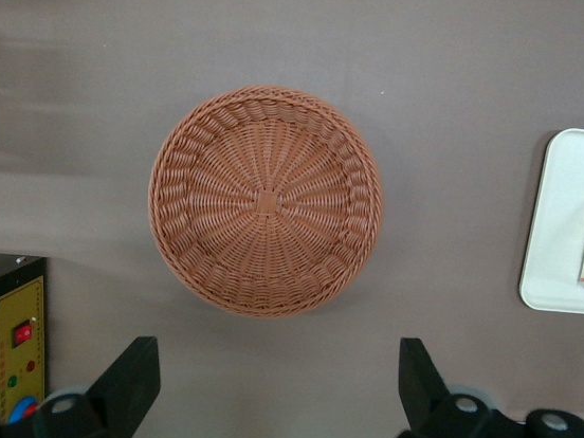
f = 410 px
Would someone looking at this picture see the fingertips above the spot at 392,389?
yes

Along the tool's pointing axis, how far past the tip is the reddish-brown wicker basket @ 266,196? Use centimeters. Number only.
40.1

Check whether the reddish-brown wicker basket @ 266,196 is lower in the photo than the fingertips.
no

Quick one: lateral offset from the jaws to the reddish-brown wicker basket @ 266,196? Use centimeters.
4.9 to the left

